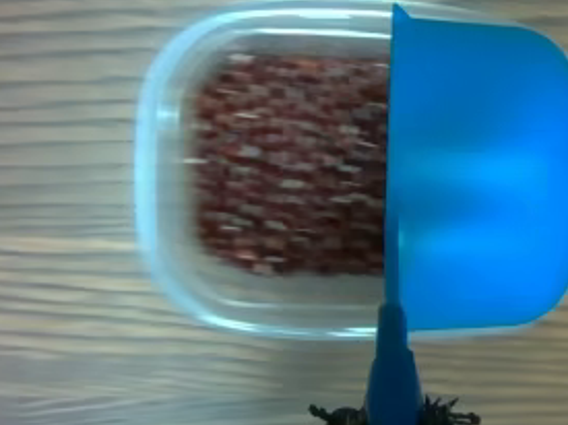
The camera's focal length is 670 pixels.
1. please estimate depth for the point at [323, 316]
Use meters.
Looks like 0.288 meters.
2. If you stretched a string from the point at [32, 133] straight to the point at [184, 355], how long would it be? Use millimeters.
That's roughly 117 millimeters.
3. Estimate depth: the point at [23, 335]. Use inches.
Around 12.6 inches.
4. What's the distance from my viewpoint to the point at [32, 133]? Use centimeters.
The point at [32, 133] sits about 30.8 centimeters away.
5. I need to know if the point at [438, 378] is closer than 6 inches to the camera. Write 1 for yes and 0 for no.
0
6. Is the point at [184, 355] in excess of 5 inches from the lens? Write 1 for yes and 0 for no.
1
